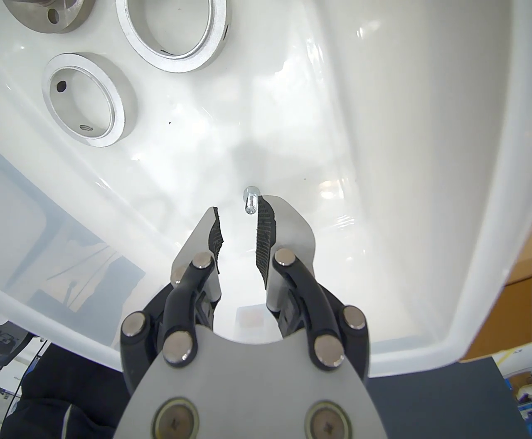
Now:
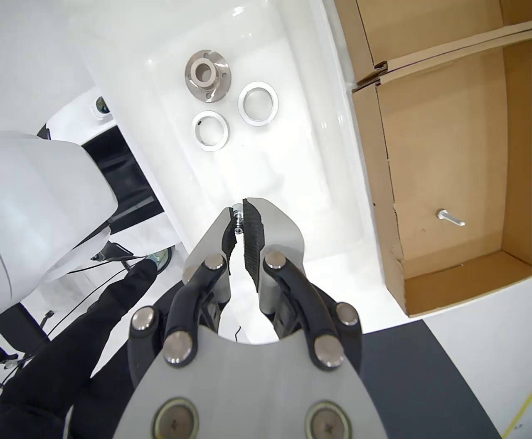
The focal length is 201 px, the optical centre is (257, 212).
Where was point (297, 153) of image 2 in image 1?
[292, 127]
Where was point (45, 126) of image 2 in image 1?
out of view
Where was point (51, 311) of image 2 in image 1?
[73, 281]
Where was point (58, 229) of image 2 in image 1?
out of view
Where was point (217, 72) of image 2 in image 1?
out of view
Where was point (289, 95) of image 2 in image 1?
out of view
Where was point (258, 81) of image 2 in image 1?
out of view
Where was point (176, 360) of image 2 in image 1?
on the gripper
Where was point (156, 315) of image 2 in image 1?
on the gripper
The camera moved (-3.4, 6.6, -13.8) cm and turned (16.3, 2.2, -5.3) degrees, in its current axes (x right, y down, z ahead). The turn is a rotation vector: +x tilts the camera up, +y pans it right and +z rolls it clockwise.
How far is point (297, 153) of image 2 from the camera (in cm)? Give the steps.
Match in image 1: (292, 127)
Lens distortion: small
Corrected for the turn = (292, 127) rotated by (-16.3, -2.2, 5.3) degrees = (286, 192)
Disparity in y = 192 - 153 = 39 px
Pixels from centre = 192 - 212 = -20 px
Depth = (focal length × move down - pixels from centre × move ahead) / disparity = (201 × 6.6 - (-20) × (-13.8)) / 39 = (1326.6 - 276) / 39 = 1050.6 / 39 = 26.9 cm
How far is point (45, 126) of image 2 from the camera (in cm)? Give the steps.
Match in image 1: out of view, so can't triangulate
Depth ≈ 58.7 cm
